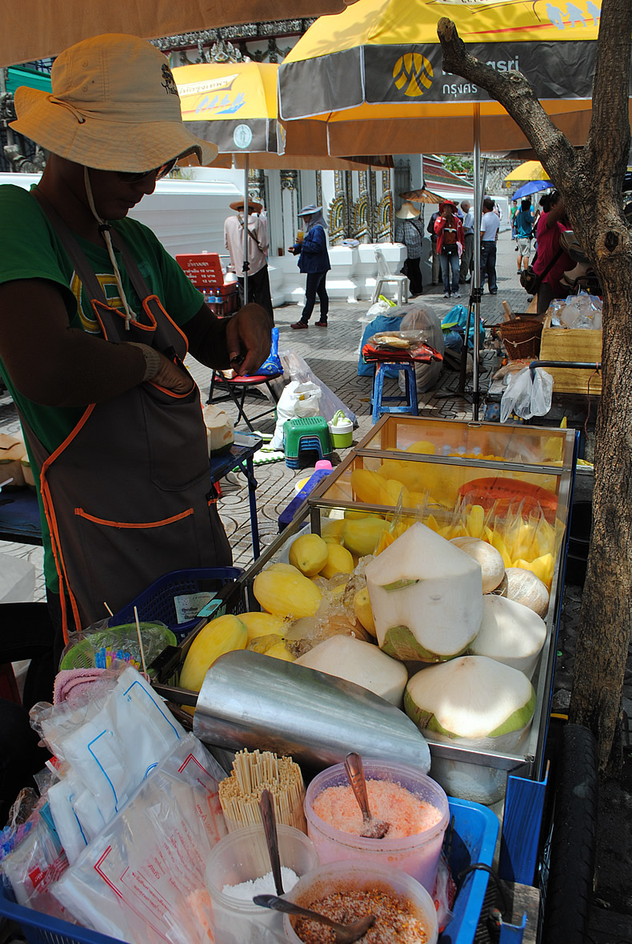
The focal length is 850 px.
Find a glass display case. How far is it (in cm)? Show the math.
Position in the image: (473, 505)
Opposite edges: (424, 418), (541, 774)
Size in pixels = √((541 − 424)² + (774 − 418)²) = 375 px
Real size ≈ 71.2 cm
Distance = focal length × real size / size in pixels = 850 × 71.2 / 375 = 161.4 cm
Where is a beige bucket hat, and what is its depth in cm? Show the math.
Position in the image: (110, 109)
Opposite edges: (16, 90), (217, 148)
Size in pixels = √((217 − 16)² + (148 − 90)²) = 209 px
Real size ≈ 29.0 cm
Distance = focal length × real size / size in pixels = 850 × 29.0 / 209 = 117.9 cm
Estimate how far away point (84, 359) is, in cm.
109.8
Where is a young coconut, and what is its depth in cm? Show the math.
Position in the image: (471, 719)
Opposite edges: (464, 657), (481, 802)
Size in pixels = √((481 − 464)² + (802 − 657)²) = 146 px
Real size ≈ 15.7 cm
Distance = focal length × real size / size in pixels = 850 × 15.7 / 146 = 91.4 cm
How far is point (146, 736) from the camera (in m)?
0.852
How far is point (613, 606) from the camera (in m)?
1.465
